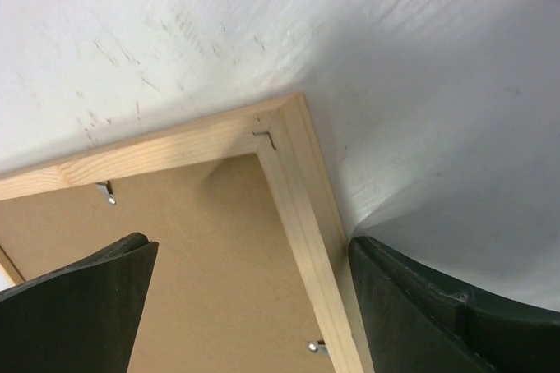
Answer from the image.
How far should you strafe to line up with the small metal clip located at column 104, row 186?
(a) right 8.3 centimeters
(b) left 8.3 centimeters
b

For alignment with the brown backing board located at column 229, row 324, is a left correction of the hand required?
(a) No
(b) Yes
b

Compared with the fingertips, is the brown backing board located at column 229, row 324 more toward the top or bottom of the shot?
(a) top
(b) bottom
b

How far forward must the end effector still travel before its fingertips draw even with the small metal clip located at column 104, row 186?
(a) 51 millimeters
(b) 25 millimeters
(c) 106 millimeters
a

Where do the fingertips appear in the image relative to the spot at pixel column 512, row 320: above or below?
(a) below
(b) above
b

